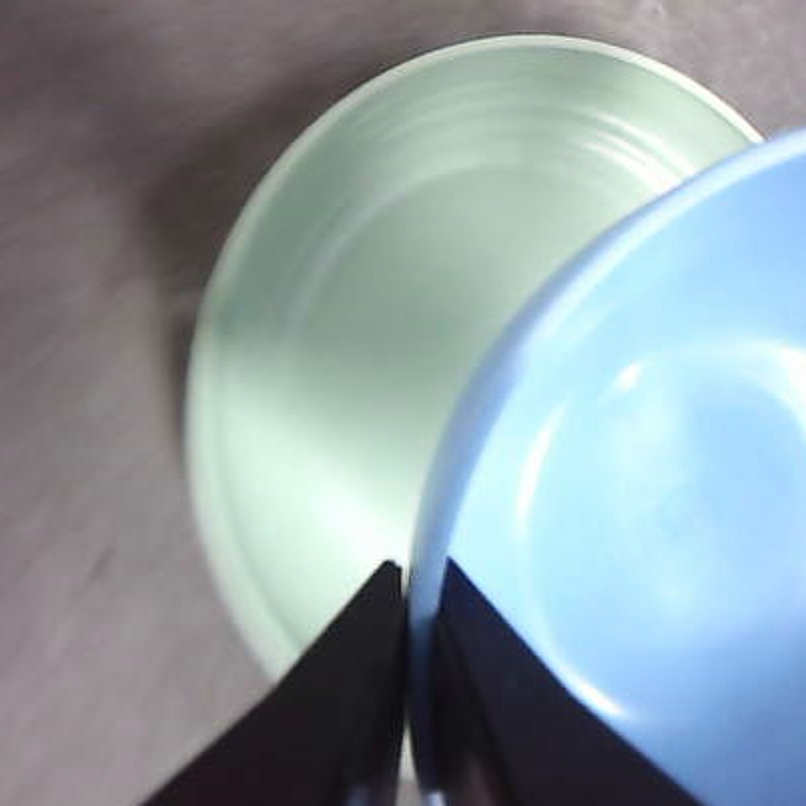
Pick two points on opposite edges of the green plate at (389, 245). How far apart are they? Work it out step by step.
Real span ≈ 16.8 cm
Edge pixels: (201, 531), (604, 45)
Span in pixels = √((604 - 201)² + (531 - 45)²) = 631 px
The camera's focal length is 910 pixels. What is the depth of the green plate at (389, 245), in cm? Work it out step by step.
Distance from the camera = focal length × real span / span in pixels = 910 × 16.8 / 631 = 24.2 cm
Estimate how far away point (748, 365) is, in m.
0.180
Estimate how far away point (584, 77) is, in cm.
25.5
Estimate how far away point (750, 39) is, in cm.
29.7
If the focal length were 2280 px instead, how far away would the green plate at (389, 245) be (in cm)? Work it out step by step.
Distance from the camera = focal length × real span / span in pixels = 2280 × 16.8 / 631 = 60.7 cm
